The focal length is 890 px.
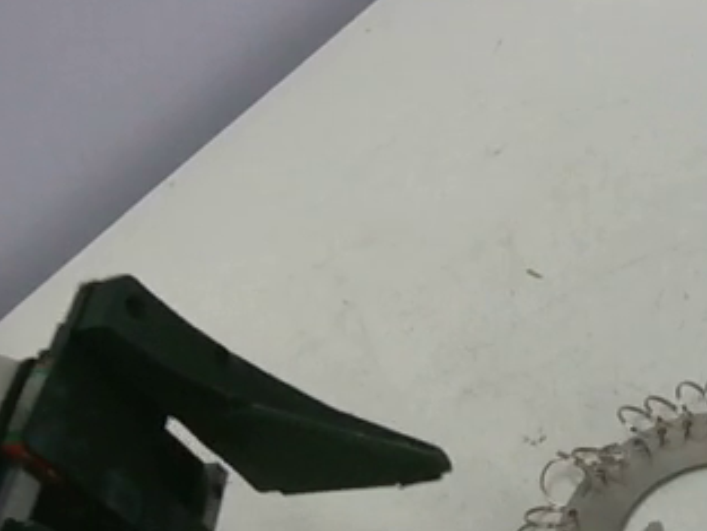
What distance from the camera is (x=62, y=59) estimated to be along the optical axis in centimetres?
75.2

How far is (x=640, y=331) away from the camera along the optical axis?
42.1cm

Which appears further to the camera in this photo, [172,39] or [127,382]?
[172,39]

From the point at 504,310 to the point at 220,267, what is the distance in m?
0.238

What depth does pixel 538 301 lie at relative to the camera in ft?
1.531

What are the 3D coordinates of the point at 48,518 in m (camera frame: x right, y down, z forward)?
(-0.078, 0.065, 0.229)

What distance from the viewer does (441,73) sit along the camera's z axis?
26.53 inches

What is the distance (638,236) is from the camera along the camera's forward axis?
46.4 centimetres

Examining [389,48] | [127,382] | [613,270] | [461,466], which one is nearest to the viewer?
[127,382]

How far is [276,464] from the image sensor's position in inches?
11.42

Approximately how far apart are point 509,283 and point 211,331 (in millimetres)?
208

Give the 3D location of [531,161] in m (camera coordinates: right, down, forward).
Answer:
(0.111, -0.064, 0.552)

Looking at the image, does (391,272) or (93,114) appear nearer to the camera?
(391,272)

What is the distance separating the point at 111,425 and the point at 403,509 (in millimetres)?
202

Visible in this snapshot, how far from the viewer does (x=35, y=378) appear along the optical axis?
9.35 inches

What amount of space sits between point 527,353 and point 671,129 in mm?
168

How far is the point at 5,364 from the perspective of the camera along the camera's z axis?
0.777ft

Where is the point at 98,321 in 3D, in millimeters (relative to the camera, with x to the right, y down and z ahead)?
(-70, 16, 248)

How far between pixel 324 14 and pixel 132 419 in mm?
673

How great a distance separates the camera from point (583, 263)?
0.470 m

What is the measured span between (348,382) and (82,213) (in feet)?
1.327

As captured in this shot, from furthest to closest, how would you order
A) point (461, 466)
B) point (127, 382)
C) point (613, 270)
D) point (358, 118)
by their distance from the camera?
point (358, 118) → point (613, 270) → point (461, 466) → point (127, 382)

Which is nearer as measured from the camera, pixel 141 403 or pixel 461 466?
pixel 141 403
